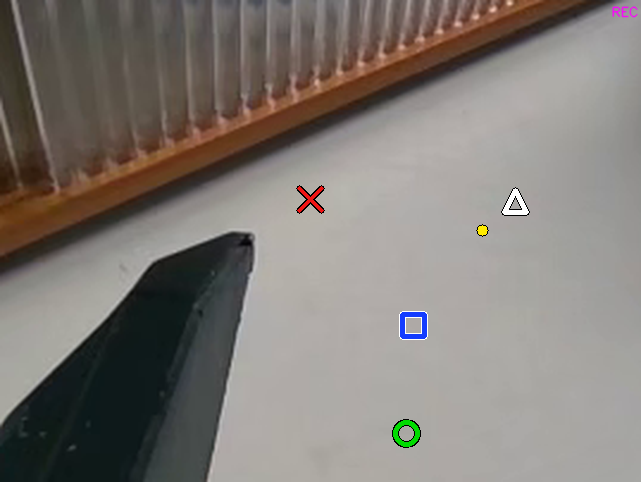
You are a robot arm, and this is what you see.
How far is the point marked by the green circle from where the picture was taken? 20.9 centimetres
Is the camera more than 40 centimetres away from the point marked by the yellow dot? No
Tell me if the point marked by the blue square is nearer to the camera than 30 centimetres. Yes
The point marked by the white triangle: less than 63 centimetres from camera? Yes
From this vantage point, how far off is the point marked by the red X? 25.3 centimetres
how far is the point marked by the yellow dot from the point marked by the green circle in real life 6.7 centimetres
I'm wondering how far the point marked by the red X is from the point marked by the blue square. 4.7 centimetres
